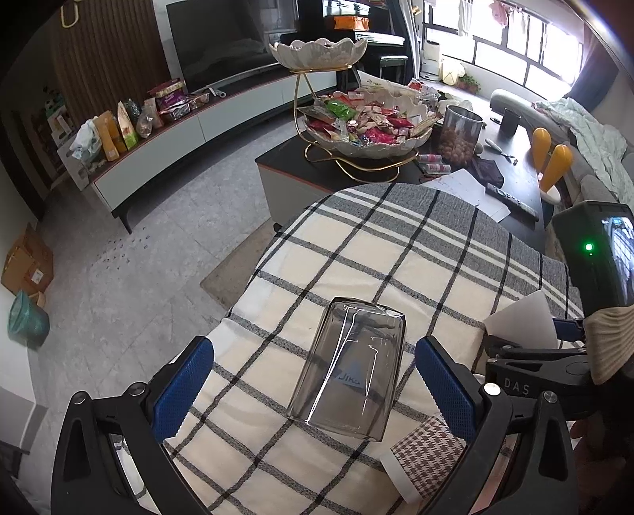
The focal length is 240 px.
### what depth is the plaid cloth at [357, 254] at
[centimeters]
roughly 25.5 centimeters

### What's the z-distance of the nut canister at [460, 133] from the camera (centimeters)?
roughly 44.1 centimeters

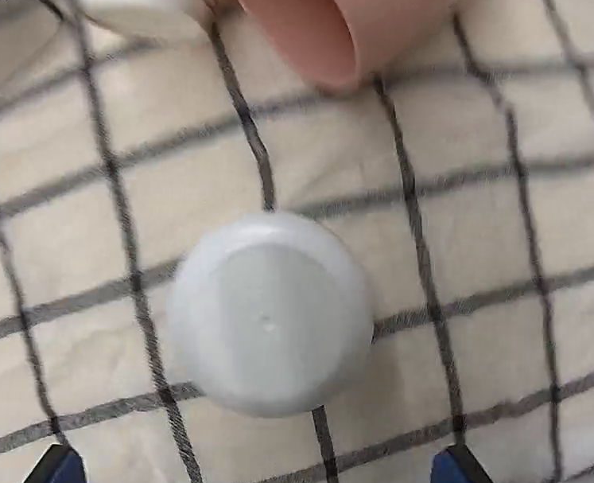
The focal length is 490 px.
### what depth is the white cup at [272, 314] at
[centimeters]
roughly 13.3 centimeters

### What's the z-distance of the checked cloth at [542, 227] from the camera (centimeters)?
roughly 20.2 centimeters

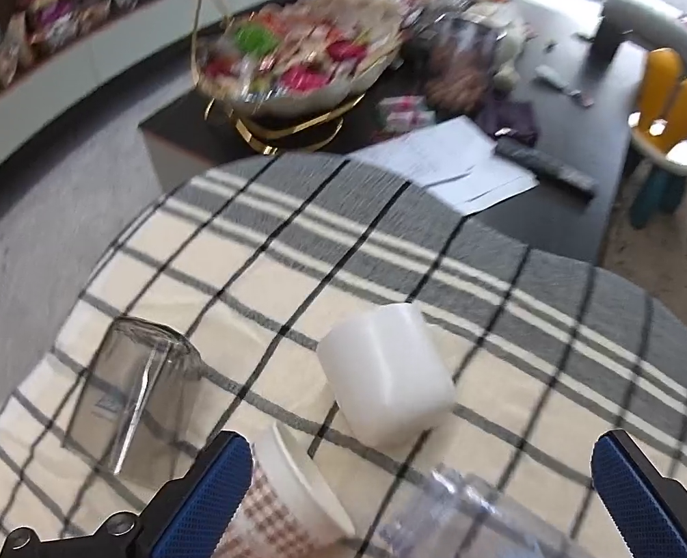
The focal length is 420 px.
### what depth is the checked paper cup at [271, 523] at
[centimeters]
roughly 16.9 centimeters

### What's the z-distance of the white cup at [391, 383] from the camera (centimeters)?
roughly 21.3 centimeters

